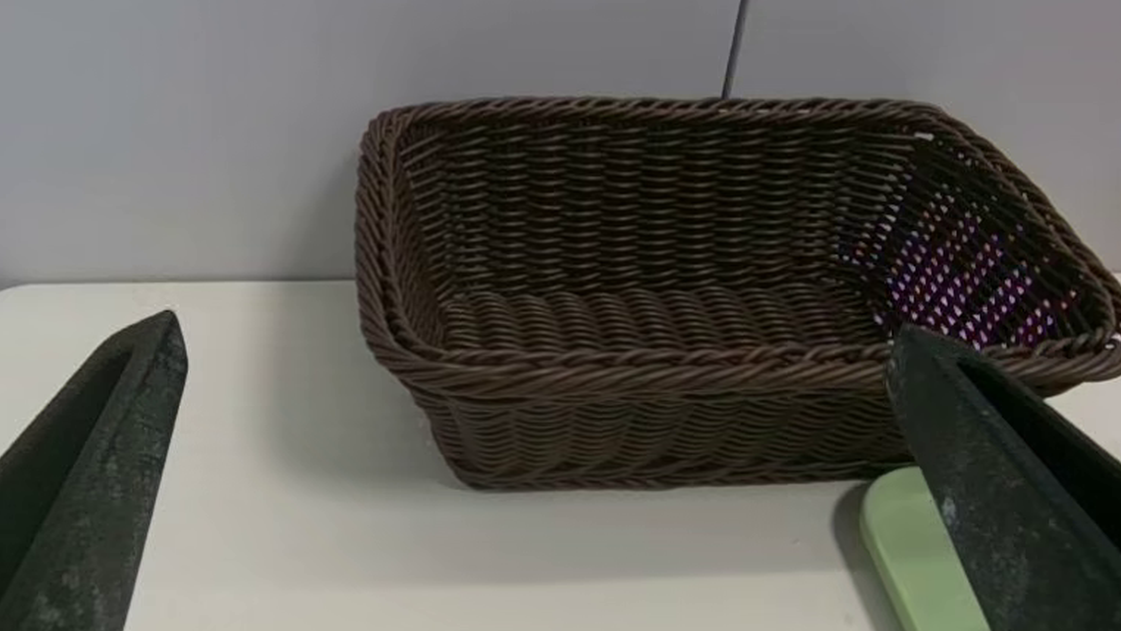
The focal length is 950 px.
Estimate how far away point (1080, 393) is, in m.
0.473
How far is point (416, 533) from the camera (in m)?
0.398
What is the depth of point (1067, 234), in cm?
39.0
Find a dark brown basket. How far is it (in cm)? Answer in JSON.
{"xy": [647, 265], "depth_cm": 50.7}
